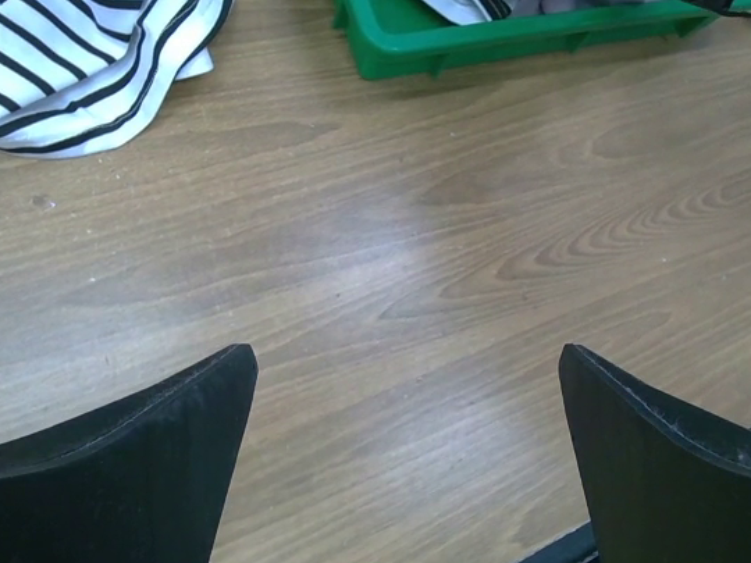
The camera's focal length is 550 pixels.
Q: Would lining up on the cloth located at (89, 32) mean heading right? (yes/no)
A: No
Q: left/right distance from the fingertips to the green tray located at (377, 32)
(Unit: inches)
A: 0.9 to the left
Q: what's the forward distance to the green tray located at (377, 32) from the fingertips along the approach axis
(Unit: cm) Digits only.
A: 23.6
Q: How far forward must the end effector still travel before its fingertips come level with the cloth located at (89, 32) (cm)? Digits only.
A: 22.4
